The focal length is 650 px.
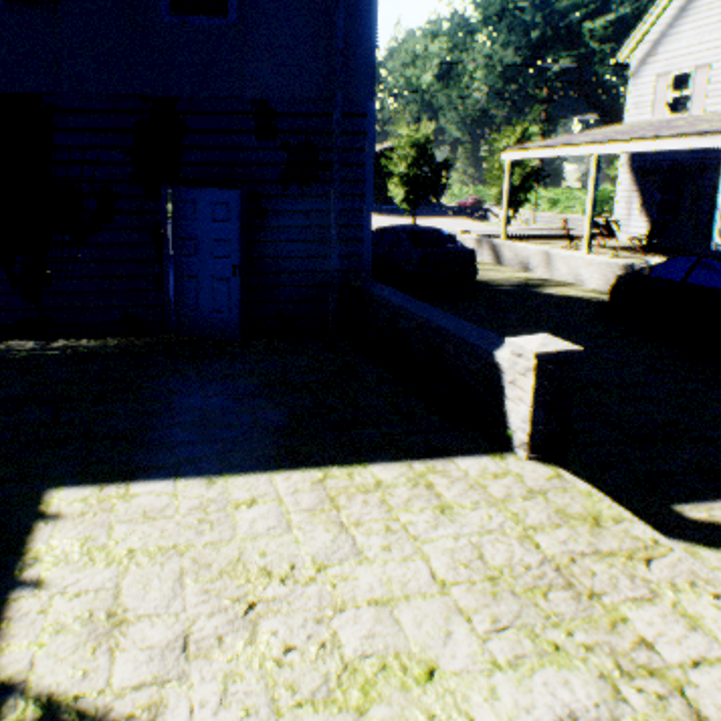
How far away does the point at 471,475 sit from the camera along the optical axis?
5.47m

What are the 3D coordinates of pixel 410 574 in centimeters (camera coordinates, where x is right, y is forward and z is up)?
(28, 409, -128)

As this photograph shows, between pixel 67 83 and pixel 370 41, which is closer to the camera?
pixel 67 83

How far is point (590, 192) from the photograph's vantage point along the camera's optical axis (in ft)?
68.4

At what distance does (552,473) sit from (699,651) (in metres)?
2.04

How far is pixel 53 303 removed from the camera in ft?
29.3

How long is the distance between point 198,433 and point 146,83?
214 inches

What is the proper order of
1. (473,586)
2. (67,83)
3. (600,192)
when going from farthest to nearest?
(600,192) → (67,83) → (473,586)

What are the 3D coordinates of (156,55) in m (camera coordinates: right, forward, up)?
(-2.86, 8.48, 4.28)

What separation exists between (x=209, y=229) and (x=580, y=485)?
6015 mm

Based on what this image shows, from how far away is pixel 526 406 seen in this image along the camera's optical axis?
5748 mm

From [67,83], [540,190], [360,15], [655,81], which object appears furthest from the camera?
[540,190]

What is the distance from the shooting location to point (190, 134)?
29.2ft

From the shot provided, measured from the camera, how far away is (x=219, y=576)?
3.90 metres

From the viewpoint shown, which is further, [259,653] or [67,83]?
[67,83]

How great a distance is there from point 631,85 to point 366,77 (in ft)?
66.5

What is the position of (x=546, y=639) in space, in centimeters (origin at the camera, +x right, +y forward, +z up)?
(93, 363, -143)

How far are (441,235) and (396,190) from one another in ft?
72.4

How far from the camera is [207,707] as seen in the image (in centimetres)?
296

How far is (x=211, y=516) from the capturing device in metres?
4.56

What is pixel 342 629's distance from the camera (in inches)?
140

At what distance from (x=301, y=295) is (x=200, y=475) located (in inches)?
209
